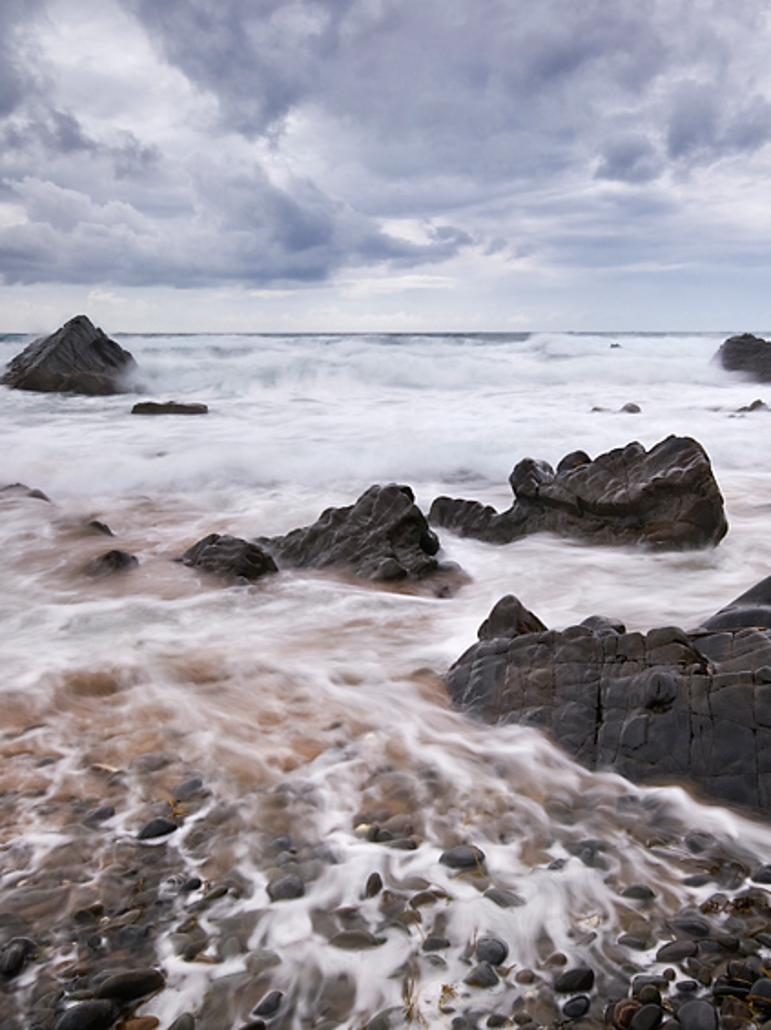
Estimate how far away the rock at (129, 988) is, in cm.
241.2
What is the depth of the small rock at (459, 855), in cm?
312.3
